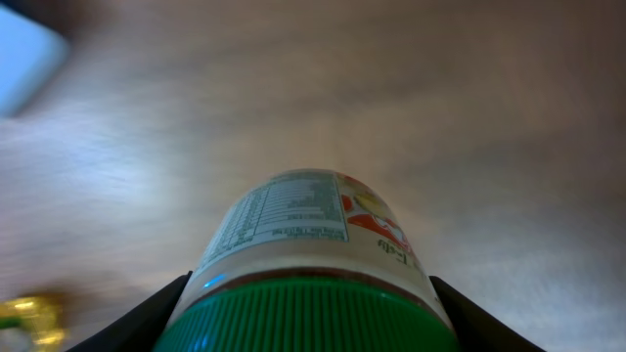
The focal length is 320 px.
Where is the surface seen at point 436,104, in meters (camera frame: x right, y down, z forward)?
(0.086, -0.048, 0.214)

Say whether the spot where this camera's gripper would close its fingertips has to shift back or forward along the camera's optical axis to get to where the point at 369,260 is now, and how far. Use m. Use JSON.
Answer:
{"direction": "back", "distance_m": 0.027}

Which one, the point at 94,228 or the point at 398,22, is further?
the point at 94,228

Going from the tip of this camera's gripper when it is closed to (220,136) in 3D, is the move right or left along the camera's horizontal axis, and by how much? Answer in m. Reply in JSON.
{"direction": "left", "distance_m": 0.062}

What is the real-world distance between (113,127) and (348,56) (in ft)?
0.56

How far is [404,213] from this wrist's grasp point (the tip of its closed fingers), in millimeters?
148

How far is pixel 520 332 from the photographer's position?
0.778 feet

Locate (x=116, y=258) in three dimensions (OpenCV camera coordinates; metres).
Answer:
(-0.147, 0.064, 0.240)

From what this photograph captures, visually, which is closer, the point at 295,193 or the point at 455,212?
the point at 295,193

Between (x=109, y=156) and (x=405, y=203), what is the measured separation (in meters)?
0.22

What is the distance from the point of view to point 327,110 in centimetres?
21.7

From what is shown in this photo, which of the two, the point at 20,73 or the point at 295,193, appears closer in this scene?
the point at 295,193

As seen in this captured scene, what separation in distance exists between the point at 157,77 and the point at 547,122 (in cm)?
26.7

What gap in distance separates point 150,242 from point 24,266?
0.340 ft

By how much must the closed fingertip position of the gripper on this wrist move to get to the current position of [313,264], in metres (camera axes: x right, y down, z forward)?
(0.001, -0.017, -0.031)

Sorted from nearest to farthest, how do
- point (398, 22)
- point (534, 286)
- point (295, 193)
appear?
point (295, 193) → point (398, 22) → point (534, 286)

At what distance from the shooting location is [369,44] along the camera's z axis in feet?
0.69

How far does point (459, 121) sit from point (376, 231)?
16.7cm

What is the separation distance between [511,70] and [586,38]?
50mm

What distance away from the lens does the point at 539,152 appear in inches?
8.49

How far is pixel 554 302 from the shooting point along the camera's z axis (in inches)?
9.15

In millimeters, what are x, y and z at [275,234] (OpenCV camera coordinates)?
(-8, 14, 74)

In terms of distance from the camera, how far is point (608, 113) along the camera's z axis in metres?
0.21

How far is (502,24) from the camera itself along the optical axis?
0.670 ft

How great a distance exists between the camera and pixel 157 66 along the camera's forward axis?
0.710 ft

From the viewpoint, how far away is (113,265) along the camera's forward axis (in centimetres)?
24.1

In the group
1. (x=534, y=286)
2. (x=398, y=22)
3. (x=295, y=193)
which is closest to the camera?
(x=295, y=193)
